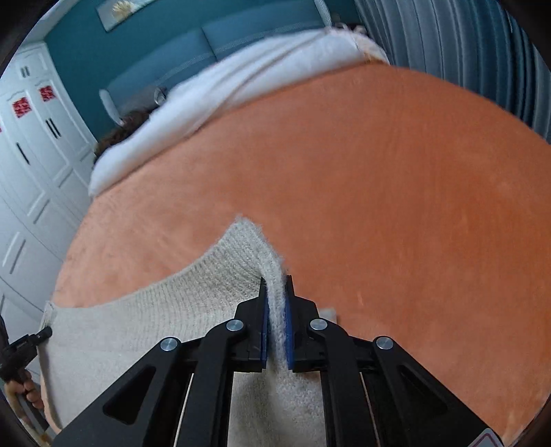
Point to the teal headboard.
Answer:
(207,48)

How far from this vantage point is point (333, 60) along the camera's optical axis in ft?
2.526

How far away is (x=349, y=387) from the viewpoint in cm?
4.8

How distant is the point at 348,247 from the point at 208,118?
0.777m

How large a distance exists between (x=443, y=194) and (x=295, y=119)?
1.330 feet

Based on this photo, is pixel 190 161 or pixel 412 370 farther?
pixel 190 161

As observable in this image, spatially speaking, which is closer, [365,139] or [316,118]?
[365,139]

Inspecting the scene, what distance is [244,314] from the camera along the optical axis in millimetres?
92

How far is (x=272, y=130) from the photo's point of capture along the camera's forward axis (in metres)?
0.491

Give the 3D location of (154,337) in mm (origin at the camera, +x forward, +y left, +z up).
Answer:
(193, 139, -121)

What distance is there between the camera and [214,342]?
6.8 cm

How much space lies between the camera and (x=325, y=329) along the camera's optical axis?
0.078 m

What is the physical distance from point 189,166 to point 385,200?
1.592 feet

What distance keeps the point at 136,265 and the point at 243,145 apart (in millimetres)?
357

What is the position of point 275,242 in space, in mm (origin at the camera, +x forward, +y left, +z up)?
(264, 1, -13)

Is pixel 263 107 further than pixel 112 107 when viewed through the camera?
No

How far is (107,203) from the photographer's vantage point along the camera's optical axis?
2.172ft

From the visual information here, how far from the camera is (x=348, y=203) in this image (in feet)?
0.872
